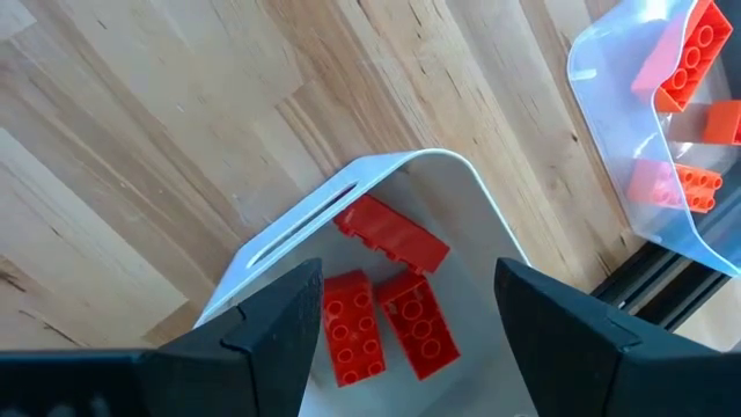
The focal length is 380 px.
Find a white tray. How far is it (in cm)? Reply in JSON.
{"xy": [425, 181], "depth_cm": 22.7}
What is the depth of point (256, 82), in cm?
20.1
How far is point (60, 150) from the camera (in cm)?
18.1
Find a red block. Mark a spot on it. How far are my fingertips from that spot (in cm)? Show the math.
Where the fingertips would meet: pixel (413, 273), depth: about 10.9 cm
Red block: pixel (405, 295), depth: about 23.2 cm
Ahead = object depth - fingertip depth = 23.2 - 10.9 = 12.3 cm
Right of the fingertips: about 0.7 cm
Down from the fingertips: about 3.5 cm
Distance = sqrt(ahead^2 + right^2 + down^2) = sqrt(12.3^2 + 0.7^2 + 3.5^2) = 12.8 cm
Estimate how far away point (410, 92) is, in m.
0.227
